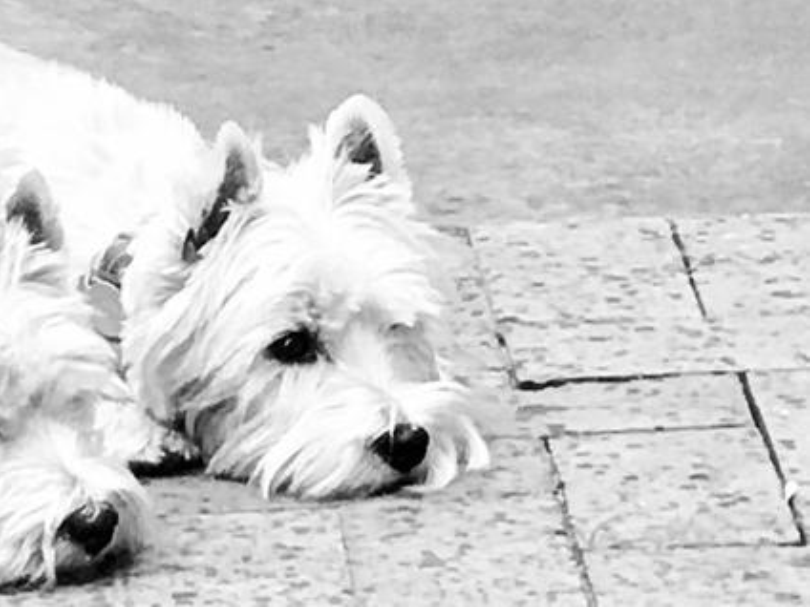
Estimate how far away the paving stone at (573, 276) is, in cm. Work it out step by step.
Edges: (481, 273), (684, 269)
Actual span ≈ 32.5 cm
Span in the image = √((684 - 481)² + (273 - 269)²) = 203 px
Focal length ≈ 2690 px
Depth = focal length × actual span / span in the image = 2690 × 32.5 / 203 = 430.7 cm
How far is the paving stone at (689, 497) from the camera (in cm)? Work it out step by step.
Edges: (562, 491), (781, 483)
Actual span ≈ 29.2 cm
Span in the image = √((781 - 562)² + (491 - 483)²) = 219 px
Depth = focal length × actual span / span in the image = 2690 × 29.2 / 219 = 358.7 cm
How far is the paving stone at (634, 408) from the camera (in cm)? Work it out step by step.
Edges: (518, 409), (745, 399)
Actual span ≈ 32.3 cm
Span in the image = √((745 - 518)² + (409 - 399)²) = 227 px
Depth = focal length × actual span / span in the image = 2690 × 32.3 / 227 = 382.8 cm
